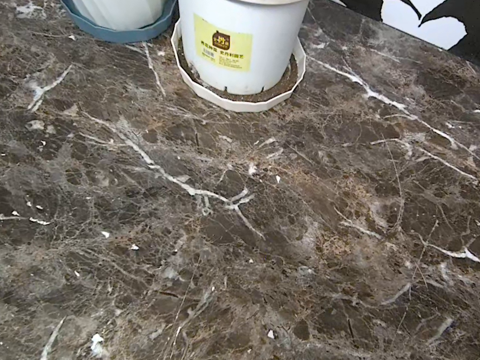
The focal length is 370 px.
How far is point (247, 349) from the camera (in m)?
0.331
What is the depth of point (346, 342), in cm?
35.4
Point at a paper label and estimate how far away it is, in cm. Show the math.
Pixel: (225, 47)
Opposite edges: (195, 35), (250, 56)
Span in the image = √((250 - 195)² + (56 - 35)²) = 59 px
True span ≈ 6.2 cm
Distance = focal length · true span / span in the image = 370 · 6.2 / 59 = 38.9 cm
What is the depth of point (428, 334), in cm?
37.6
